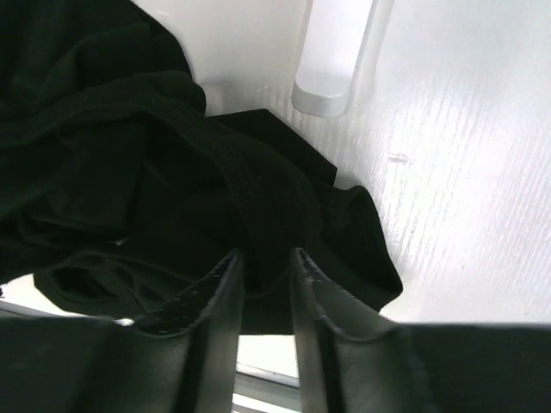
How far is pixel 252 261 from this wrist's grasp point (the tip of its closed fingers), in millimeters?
10

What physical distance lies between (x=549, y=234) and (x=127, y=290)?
0.826 ft

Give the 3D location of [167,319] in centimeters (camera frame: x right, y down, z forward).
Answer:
(-2.4, 2.4, 7.4)

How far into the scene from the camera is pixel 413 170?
0.197 m

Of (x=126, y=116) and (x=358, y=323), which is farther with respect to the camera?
(x=126, y=116)

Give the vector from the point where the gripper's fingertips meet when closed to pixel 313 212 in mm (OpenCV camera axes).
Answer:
(22, -19, 11)

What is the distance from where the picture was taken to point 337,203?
0.182 metres

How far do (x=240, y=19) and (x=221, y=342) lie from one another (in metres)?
0.180

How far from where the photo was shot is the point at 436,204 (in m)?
0.200

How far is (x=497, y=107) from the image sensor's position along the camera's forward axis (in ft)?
0.590

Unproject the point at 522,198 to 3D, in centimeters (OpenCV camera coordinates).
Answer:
(14.0, -0.6, 19.0)

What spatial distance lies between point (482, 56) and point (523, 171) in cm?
6.7

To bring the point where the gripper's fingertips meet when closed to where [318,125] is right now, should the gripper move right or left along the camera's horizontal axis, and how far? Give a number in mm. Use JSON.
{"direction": "right", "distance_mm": 29}

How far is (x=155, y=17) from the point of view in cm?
20.1

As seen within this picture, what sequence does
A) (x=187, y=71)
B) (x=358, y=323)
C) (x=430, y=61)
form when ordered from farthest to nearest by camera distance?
(x=187, y=71)
(x=430, y=61)
(x=358, y=323)

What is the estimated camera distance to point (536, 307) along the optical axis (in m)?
0.205

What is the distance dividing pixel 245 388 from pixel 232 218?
0.172m

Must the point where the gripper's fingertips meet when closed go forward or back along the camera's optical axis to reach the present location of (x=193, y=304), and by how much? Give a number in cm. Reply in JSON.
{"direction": "back", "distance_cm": 6.3}

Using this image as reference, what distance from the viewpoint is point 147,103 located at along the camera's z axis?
13.6 centimetres

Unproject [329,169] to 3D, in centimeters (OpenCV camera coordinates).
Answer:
(3.2, -2.3, 19.9)

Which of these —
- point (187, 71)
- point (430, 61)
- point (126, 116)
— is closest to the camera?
point (126, 116)

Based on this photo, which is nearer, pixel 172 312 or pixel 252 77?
pixel 172 312

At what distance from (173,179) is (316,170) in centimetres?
8.0

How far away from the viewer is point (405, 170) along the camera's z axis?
0.650 ft

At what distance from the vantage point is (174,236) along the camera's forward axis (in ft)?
0.535

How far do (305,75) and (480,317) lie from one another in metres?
0.184

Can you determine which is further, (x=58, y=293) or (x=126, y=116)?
(x=58, y=293)
